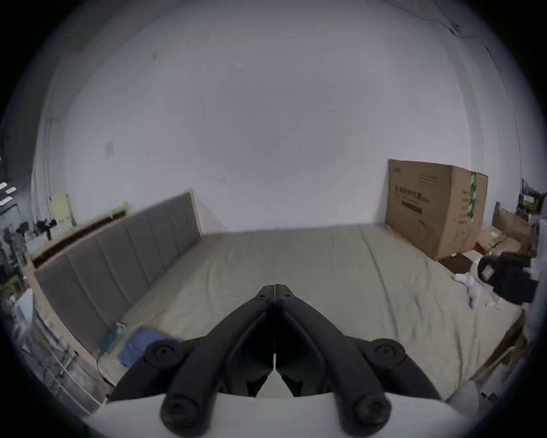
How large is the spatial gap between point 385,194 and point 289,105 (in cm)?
95.9

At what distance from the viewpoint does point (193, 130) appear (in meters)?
1.00

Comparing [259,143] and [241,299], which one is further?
[259,143]

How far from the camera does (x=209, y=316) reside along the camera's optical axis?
47.8cm

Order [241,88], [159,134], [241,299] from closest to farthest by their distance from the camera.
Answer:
[241,299]
[241,88]
[159,134]

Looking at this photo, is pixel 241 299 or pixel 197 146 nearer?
pixel 241 299

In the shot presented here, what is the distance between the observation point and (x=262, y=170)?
3.527ft

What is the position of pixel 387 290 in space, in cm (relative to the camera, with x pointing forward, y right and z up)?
(48.8, 44.1, -27.2)

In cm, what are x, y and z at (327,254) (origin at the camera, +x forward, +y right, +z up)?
(80.1, 27.9, -18.0)

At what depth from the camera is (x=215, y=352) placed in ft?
0.15

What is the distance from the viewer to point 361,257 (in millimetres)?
730

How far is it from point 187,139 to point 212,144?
0.739 feet

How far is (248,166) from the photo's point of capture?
1073mm

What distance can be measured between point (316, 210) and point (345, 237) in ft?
0.97

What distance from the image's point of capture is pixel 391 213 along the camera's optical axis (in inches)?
40.72

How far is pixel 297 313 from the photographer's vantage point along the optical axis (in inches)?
2.93

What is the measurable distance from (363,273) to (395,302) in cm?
20.7

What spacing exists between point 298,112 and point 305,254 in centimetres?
90.2

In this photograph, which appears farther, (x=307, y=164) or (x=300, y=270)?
(x=307, y=164)

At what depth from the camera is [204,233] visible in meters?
1.25

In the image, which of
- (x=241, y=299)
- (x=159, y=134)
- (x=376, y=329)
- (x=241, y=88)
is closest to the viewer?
(x=376, y=329)

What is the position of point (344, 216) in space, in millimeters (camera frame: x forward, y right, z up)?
(1133, 526, 28)

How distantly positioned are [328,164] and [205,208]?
0.97m
